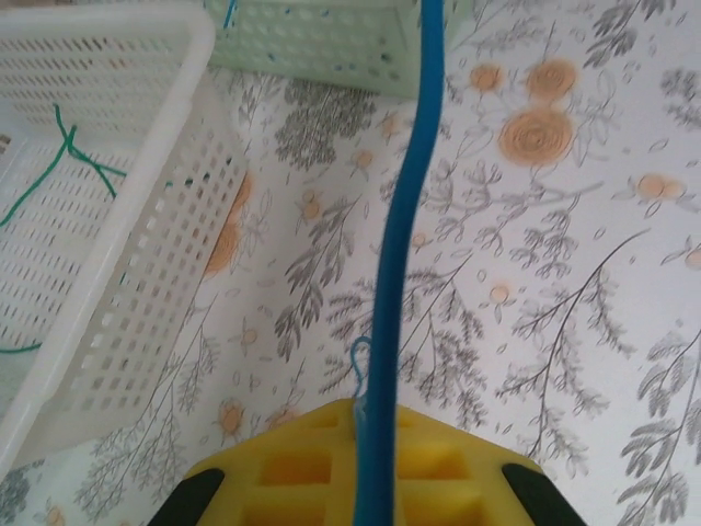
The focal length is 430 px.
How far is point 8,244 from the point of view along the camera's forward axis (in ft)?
1.210

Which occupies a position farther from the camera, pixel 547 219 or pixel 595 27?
pixel 595 27

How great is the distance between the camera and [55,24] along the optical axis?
26.9 cm

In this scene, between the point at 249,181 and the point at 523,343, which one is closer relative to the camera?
the point at 523,343

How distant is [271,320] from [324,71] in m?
0.174

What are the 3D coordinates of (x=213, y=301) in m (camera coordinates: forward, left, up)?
(0.281, 0.093, -0.025)

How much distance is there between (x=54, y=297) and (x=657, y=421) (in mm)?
394

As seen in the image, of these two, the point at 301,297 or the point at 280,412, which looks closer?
the point at 280,412

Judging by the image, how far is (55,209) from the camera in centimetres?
36.4

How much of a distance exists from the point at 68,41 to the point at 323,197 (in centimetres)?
19.7

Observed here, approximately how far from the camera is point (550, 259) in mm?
219

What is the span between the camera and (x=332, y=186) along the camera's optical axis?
0.281 metres

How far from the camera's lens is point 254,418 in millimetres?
243

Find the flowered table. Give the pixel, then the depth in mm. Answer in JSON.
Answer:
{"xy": [570, 330], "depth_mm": 204}

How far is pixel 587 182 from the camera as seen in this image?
22.6cm

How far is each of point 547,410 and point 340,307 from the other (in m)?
0.119

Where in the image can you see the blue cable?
[400, 242]

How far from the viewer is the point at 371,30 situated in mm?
233

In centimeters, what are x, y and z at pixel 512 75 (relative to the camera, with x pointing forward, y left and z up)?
(26.4, -9.8, 11.8)

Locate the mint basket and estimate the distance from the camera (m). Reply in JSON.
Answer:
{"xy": [330, 49], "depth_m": 0.267}
